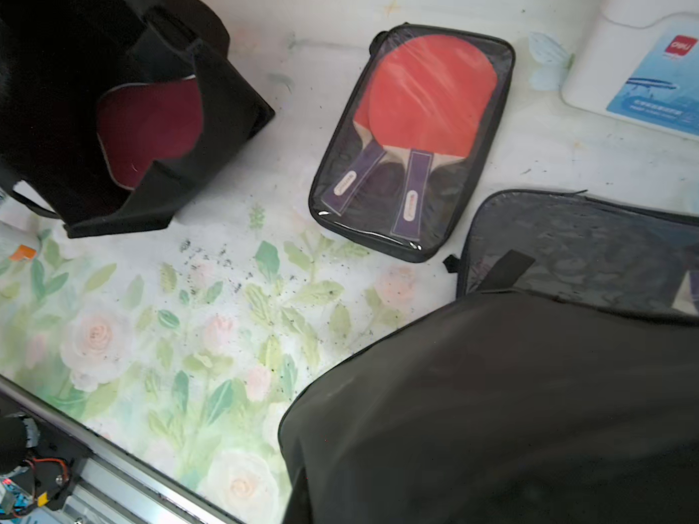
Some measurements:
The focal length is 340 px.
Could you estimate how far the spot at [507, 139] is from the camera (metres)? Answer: Approx. 0.436 m.
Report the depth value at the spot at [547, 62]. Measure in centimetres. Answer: Approx. 46.4 cm.
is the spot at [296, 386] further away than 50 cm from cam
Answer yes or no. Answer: No.
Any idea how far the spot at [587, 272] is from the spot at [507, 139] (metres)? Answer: Approx. 0.174 m.
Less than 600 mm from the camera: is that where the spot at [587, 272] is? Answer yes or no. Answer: Yes.
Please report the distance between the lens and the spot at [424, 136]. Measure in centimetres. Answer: Approx. 42.0 cm.
